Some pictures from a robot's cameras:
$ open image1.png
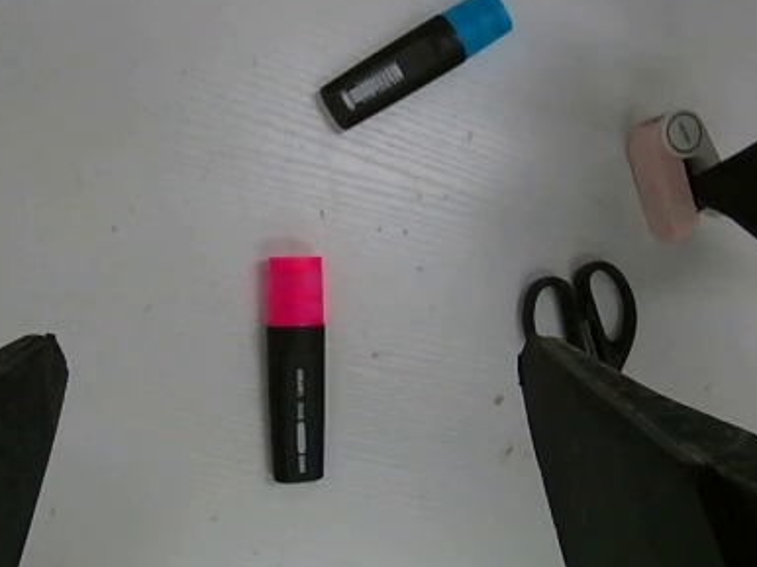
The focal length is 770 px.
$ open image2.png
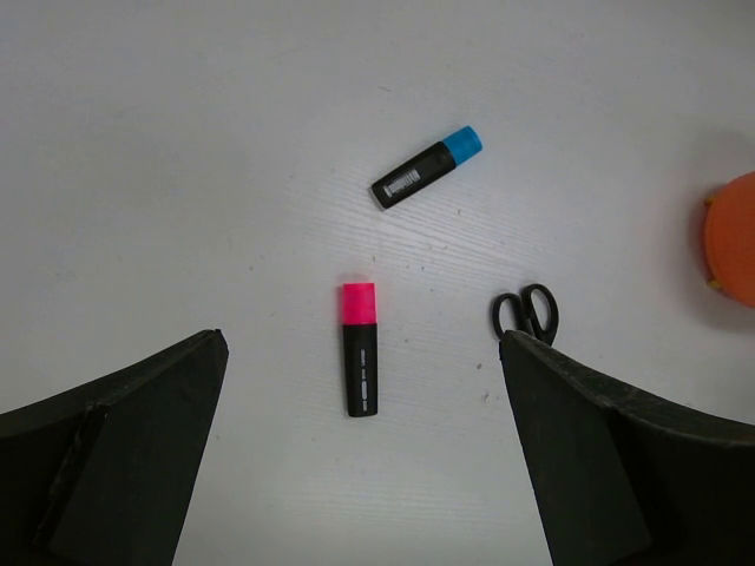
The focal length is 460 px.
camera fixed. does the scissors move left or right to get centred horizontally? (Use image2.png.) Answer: left
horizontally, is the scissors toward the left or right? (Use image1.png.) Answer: right
